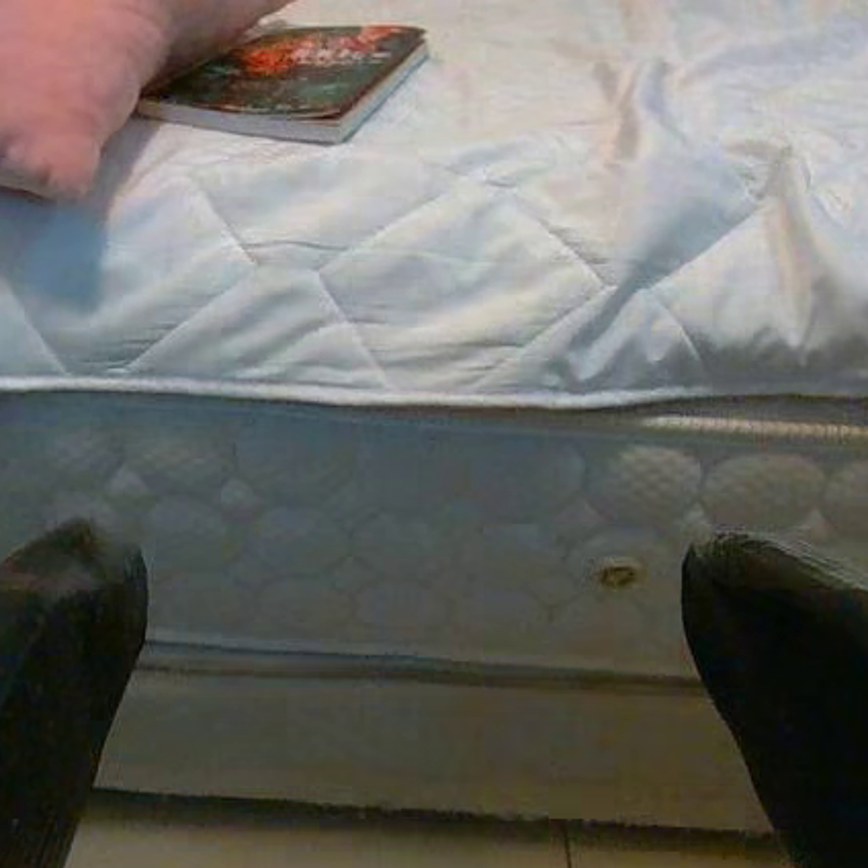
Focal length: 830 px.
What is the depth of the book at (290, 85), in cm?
59.2
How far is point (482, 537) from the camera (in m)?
0.530
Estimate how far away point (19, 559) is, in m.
0.083
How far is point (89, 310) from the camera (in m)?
0.466
